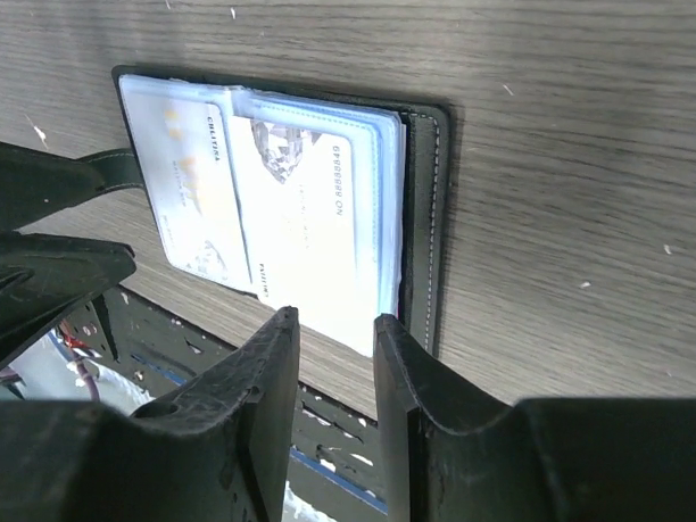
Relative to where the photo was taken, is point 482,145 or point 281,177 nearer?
point 482,145

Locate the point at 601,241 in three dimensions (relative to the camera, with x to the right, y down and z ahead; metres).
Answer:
(0.069, -0.005, 0.134)

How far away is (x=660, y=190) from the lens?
120mm

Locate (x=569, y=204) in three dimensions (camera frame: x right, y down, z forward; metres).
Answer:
(0.060, -0.015, 0.134)

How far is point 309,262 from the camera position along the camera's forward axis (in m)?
0.193

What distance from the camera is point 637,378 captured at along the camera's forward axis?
5.75 inches

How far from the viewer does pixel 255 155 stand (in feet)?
0.599

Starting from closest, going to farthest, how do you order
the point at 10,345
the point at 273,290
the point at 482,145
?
1. the point at 482,145
2. the point at 10,345
3. the point at 273,290

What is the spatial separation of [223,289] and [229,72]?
11.6cm

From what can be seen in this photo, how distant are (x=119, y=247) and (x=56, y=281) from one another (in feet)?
0.081

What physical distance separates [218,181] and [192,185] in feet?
0.064

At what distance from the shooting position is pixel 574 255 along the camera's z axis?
0.459ft

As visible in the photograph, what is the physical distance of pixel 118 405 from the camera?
460mm

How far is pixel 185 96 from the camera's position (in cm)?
19.1

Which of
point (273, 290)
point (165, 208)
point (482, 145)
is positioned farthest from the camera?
point (165, 208)

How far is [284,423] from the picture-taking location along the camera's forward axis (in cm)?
11.4

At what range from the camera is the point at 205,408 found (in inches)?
2.89

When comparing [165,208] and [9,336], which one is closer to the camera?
[9,336]

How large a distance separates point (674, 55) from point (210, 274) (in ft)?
0.659

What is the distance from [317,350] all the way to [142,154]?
12.2 cm

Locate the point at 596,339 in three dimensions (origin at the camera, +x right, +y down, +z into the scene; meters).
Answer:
(0.075, 0.024, 0.148)

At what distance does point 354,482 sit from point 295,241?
15.6 centimetres

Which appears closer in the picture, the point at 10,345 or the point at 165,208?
the point at 10,345
